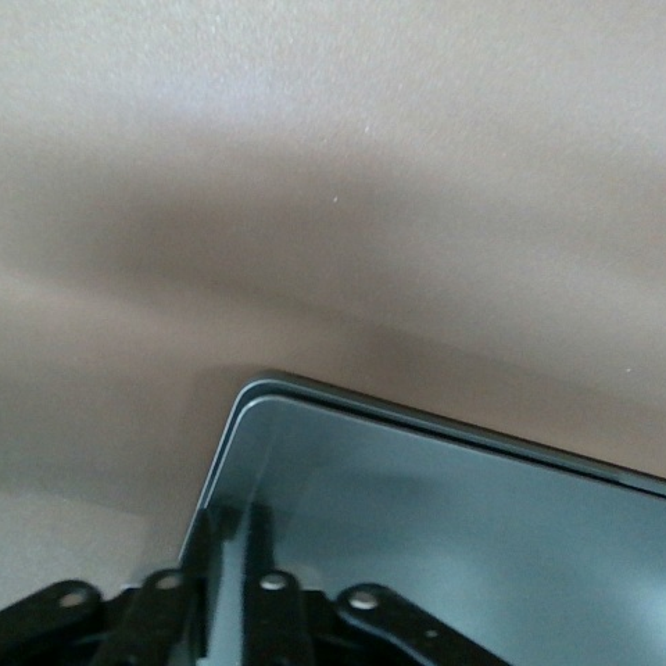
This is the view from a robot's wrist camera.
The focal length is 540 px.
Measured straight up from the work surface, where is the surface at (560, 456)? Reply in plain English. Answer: The surface at (560, 456) is 0 cm above the work surface.
